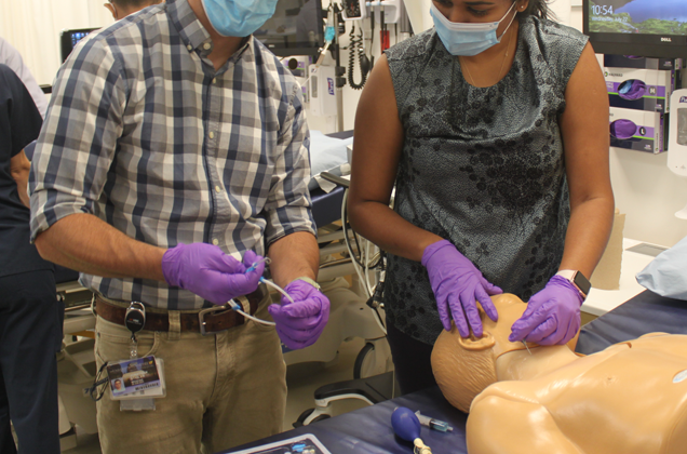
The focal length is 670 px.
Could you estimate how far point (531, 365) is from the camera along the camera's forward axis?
110cm

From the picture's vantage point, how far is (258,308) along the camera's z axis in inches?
53.3

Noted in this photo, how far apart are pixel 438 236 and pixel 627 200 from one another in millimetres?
1659

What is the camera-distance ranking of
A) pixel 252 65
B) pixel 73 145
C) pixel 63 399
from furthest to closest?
pixel 63 399, pixel 252 65, pixel 73 145

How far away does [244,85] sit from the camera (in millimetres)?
1258

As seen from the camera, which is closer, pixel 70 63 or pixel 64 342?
pixel 70 63

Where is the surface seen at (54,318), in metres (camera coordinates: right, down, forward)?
(-0.86, 0.27, 2.06)

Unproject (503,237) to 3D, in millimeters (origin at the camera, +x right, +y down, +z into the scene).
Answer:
(310, 20, 1275)

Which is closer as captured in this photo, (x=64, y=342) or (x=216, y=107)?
(x=216, y=107)

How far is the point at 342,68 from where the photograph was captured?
3.98m

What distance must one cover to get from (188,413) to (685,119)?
75.3 inches

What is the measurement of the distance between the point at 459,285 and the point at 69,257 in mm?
649

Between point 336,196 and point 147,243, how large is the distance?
1.29 m

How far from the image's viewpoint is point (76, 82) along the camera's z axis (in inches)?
42.5

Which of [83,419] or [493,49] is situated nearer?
[493,49]

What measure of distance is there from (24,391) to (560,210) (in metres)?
1.62

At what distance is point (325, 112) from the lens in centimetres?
422

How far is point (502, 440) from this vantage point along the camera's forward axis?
0.90 meters

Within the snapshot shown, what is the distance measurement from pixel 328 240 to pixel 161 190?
145 centimetres

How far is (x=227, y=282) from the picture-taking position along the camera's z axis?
109 centimetres

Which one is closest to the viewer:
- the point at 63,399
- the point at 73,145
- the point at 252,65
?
the point at 73,145

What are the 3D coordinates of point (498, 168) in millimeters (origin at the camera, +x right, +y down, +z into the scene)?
(293, -111, 1244)

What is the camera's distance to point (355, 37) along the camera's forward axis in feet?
12.9
